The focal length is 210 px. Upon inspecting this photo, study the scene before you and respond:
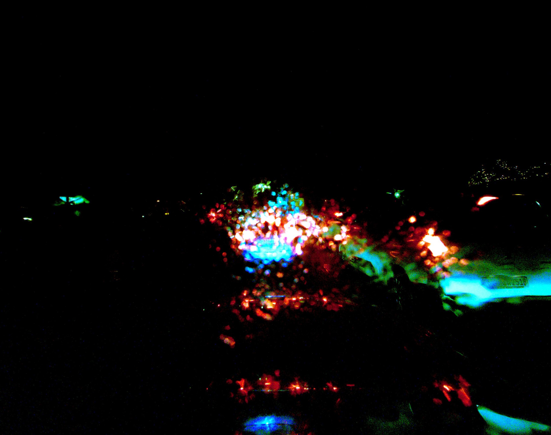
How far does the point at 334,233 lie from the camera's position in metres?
9.82

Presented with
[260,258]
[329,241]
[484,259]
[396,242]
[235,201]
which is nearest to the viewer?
[484,259]

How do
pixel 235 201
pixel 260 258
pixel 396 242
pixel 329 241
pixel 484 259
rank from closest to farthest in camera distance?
pixel 484 259, pixel 396 242, pixel 260 258, pixel 329 241, pixel 235 201

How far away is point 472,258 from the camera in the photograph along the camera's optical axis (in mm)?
2581

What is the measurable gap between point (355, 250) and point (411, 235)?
2.19m

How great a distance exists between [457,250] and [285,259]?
3.78 meters

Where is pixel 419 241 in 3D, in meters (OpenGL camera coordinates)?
(1.93, -0.34, -2.83)

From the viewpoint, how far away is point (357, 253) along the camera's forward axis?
16.1 feet

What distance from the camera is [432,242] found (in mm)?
2699

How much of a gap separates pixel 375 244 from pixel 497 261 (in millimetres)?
1678

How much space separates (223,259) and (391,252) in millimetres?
5787

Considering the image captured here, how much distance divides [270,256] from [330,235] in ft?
16.3

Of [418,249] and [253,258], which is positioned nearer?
[418,249]

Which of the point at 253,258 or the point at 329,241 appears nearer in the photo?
the point at 253,258

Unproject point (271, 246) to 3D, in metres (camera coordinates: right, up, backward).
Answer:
(-0.23, -0.83, -5.70)

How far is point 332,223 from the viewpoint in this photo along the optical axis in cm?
986

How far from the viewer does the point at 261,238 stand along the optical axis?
572 cm

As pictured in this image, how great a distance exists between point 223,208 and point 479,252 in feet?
175

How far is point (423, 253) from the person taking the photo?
2742mm

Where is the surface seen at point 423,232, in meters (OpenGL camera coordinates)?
(1.96, -0.22, -2.80)

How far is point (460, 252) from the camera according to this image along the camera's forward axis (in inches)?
103

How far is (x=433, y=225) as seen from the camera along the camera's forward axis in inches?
108
